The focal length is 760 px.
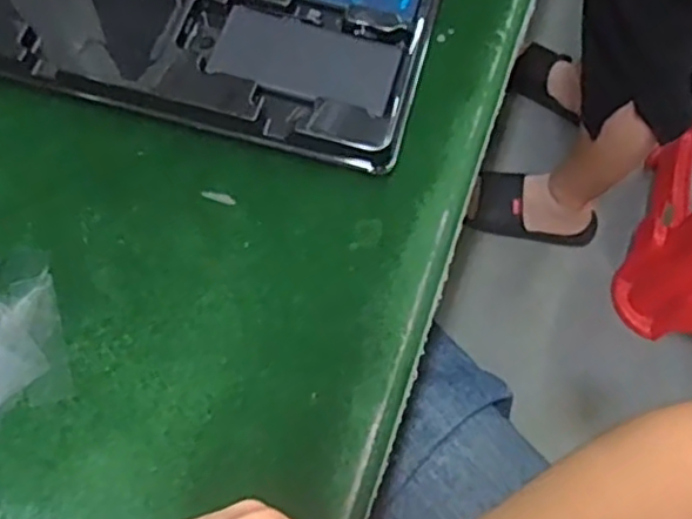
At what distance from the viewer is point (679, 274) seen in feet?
3.42

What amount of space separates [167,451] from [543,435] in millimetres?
873

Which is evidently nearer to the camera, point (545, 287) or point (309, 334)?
point (309, 334)

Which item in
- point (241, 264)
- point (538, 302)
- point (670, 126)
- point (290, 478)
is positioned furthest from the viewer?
point (538, 302)

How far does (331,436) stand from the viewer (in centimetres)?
31.0

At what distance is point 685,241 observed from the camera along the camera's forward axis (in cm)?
101.4

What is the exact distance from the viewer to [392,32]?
378 millimetres

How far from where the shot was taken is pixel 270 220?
0.35 meters

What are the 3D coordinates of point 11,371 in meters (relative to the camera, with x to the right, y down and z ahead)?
(-0.136, 0.046, 0.315)

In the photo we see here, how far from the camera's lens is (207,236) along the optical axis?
34.6 centimetres

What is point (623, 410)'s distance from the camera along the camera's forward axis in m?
1.10

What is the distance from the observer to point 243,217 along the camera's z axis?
351 mm

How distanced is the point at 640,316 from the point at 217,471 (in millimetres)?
956

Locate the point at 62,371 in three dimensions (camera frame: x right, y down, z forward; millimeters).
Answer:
(-116, 46, 317)

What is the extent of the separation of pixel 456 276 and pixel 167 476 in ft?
2.81

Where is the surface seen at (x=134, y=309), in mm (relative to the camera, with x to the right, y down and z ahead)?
(-90, 21, 329)

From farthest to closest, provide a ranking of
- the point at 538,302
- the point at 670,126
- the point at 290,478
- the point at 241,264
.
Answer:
1. the point at 538,302
2. the point at 670,126
3. the point at 241,264
4. the point at 290,478

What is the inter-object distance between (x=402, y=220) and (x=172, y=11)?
153mm

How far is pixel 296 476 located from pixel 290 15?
0.731 ft

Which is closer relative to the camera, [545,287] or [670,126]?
[670,126]

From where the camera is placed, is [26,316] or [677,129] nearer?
[26,316]

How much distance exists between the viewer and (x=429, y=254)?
13.71 inches

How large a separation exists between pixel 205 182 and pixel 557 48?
1057 mm
